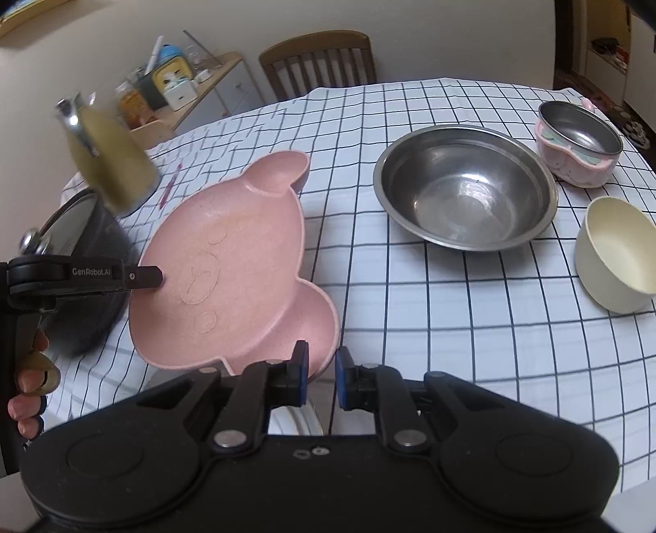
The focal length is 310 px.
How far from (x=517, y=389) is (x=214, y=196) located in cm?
29.8

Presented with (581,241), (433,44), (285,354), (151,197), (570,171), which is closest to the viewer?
(285,354)

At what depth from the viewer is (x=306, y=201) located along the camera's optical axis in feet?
1.220

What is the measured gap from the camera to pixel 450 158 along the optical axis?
1.033ft

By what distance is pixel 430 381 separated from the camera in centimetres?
8.5

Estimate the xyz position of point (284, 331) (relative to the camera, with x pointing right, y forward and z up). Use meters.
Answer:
(-0.021, 0.171, -0.029)

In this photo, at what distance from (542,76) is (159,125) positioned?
1.398 meters

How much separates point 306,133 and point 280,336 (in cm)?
40.3

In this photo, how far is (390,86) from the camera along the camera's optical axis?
495 mm

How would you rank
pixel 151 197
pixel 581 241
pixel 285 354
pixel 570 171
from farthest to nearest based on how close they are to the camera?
1. pixel 151 197
2. pixel 570 171
3. pixel 581 241
4. pixel 285 354

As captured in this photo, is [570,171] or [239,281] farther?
[570,171]

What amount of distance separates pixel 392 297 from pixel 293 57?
43.58 inches

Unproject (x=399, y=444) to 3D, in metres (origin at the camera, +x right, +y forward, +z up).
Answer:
(0.016, 0.054, -0.033)

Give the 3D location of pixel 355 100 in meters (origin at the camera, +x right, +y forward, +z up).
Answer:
(0.062, 0.490, 0.329)

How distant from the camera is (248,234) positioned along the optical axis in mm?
224

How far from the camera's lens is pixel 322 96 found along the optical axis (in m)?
0.530

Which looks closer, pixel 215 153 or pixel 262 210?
pixel 262 210

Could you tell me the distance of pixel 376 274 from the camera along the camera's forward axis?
289mm

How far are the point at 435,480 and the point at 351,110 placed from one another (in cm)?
54.3

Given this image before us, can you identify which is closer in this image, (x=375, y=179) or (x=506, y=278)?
(x=506, y=278)

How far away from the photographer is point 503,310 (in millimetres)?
232

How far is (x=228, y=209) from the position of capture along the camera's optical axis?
0.797 feet

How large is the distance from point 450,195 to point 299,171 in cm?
18.2
